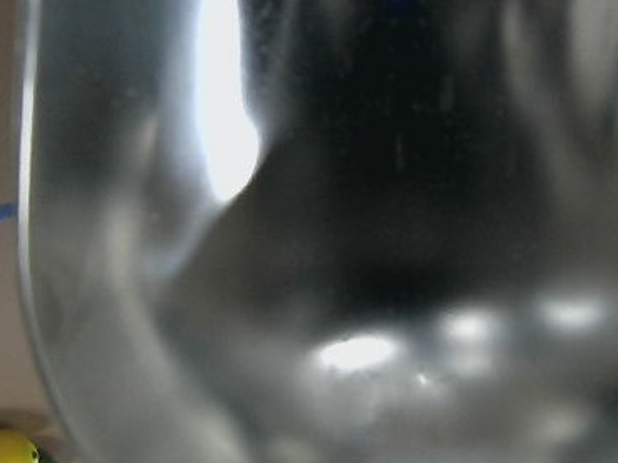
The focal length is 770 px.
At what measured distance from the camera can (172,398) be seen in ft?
0.368

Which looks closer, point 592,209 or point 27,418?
point 592,209

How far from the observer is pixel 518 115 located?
0.126 metres

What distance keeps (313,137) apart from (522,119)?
0.111 ft

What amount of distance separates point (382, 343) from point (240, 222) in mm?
30

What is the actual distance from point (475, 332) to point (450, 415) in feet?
0.047

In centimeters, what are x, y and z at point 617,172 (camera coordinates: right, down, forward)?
(4.9, -0.9, 12.2)

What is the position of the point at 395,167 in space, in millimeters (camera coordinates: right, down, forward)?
(14, -10, 124)

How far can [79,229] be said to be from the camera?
0.120m

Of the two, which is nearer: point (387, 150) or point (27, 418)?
point (387, 150)

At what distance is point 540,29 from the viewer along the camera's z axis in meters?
0.129

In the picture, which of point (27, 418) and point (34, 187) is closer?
point (34, 187)

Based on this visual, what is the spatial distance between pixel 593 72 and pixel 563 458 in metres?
0.063

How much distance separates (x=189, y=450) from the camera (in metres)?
0.108

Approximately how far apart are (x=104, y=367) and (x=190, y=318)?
15 mm

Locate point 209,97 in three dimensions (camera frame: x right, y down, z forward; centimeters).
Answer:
(-1.6, -2.2, 12.6)

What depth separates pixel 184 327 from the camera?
117mm

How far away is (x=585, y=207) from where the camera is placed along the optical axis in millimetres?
122

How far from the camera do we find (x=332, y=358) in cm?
11.8

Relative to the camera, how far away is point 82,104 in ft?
0.404
